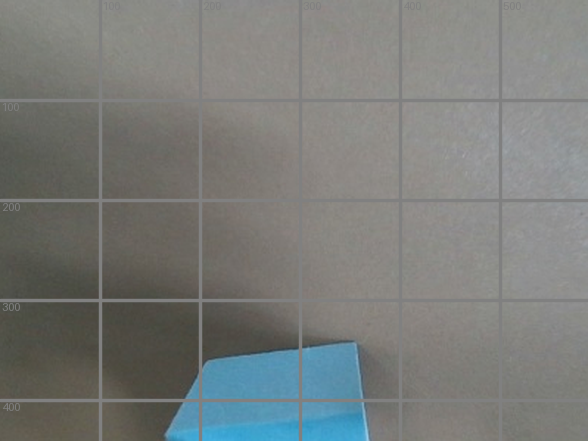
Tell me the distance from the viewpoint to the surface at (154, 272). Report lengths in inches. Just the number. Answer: 8.4
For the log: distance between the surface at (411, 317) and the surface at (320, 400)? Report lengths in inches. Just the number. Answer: 2.5
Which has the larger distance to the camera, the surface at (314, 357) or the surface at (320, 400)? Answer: surface at (314, 357)
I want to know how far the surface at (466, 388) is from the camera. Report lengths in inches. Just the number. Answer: 8.3
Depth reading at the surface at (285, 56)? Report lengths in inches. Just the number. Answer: 8.0
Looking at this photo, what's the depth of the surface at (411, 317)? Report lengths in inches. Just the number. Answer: 8.3
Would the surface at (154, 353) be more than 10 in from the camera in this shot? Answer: No
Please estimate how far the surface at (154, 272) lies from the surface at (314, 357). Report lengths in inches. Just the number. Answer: 2.7
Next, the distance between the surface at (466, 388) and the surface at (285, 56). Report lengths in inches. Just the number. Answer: 5.5
